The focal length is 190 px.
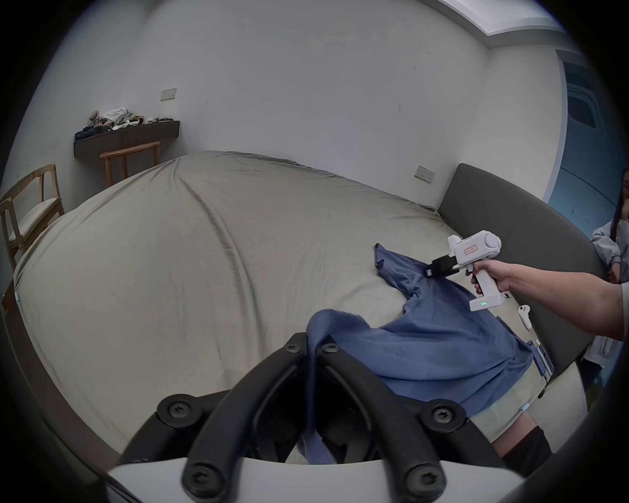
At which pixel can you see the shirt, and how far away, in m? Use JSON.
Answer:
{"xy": [443, 344], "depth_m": 0.272}

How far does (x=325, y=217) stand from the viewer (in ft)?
2.02

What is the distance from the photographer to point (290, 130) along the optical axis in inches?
43.49

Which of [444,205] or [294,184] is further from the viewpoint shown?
[444,205]

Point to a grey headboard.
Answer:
(518,231)

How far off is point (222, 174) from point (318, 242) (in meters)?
0.60

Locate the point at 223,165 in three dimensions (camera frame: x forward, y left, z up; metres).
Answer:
(0.877, 0.504, 0.480)

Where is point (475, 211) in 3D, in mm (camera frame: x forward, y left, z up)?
(925, -1078, 277)

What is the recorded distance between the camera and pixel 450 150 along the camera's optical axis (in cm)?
108.7

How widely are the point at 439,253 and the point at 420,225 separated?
0.28 metres

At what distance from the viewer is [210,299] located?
26.2cm

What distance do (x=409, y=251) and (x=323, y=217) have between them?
12.49 inches

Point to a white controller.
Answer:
[523,315]

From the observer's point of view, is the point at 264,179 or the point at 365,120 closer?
the point at 264,179

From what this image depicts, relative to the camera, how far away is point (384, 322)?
31.9 centimetres

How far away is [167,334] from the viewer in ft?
0.63

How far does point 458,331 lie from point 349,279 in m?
0.27

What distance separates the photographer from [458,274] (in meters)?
0.56

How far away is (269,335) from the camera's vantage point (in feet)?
0.81

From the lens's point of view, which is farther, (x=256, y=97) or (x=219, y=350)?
(x=256, y=97)
